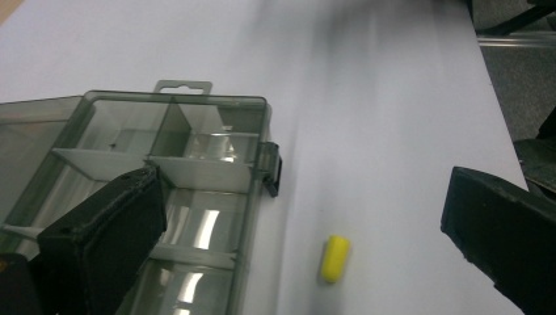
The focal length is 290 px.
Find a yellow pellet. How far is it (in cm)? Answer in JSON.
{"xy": [335, 257], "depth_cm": 16.0}
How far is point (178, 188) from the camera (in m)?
0.20
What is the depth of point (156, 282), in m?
0.17
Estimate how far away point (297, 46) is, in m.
0.27
